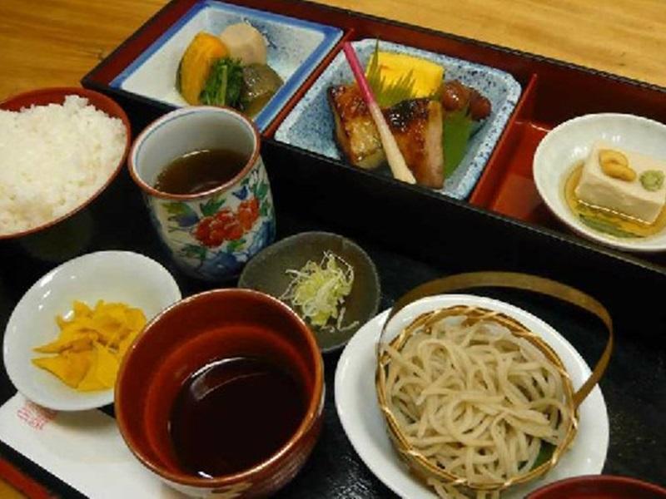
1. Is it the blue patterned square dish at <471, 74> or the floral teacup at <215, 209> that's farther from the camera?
The blue patterned square dish.
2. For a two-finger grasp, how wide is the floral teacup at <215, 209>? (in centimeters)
Roughly 6.3 cm.
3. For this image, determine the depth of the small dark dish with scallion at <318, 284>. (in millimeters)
Roughly 565 mm.
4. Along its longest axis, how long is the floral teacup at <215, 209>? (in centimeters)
Roughly 9.0 cm.
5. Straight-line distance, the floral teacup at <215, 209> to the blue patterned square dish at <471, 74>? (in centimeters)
Roughly 19.8 cm.
